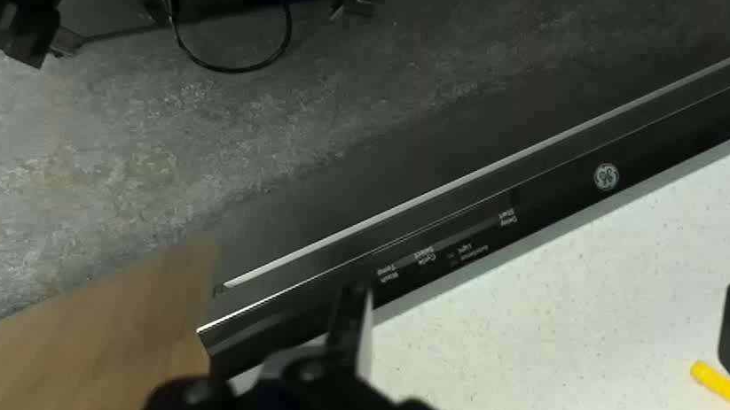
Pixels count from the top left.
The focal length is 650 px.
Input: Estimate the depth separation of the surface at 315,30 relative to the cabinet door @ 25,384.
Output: 0.57 m
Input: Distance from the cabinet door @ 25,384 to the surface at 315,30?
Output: 0.79 m
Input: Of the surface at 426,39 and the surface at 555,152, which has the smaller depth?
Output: The surface at 555,152
